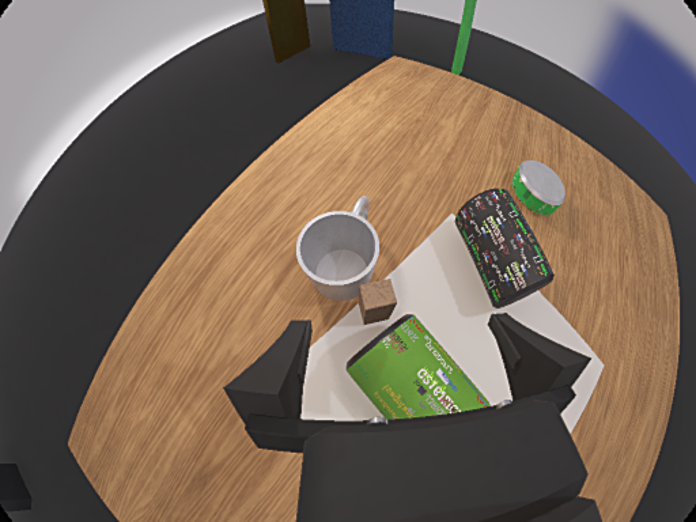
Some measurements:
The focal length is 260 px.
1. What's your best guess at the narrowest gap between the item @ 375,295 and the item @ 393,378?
approximately 1.1 cm
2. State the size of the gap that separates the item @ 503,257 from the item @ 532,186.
approximately 6.6 cm
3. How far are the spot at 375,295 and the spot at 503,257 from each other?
approximately 12.6 cm
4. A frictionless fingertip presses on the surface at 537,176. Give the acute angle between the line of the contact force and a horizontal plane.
approximately 90 degrees
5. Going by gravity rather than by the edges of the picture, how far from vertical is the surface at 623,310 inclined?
approximately 90 degrees
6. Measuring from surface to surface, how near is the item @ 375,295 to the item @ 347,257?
approximately 0.5 cm
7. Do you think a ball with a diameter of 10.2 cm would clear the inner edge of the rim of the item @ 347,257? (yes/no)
no
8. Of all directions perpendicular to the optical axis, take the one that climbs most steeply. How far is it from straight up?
approximately 65 degrees
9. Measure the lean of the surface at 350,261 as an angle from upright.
approximately 90 degrees
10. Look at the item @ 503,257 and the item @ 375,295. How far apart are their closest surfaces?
approximately 9.9 cm
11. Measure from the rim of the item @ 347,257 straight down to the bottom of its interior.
approximately 6.1 cm
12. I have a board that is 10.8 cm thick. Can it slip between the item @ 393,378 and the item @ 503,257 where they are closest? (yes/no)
no
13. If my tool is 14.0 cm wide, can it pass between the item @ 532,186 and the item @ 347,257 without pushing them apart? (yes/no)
yes
